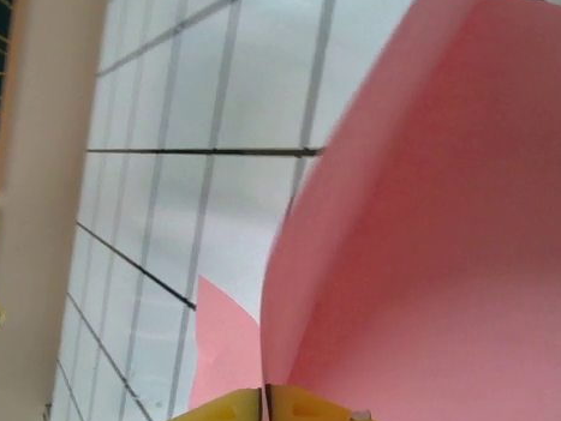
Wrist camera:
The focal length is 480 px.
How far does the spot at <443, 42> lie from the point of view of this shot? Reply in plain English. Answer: The depth is 14.2 cm.
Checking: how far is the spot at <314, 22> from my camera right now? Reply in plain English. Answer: The depth is 23.0 cm.
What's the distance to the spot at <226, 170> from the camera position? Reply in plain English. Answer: 28.5 cm or so.
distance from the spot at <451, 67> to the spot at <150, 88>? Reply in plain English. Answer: I'd say 34.0 cm.
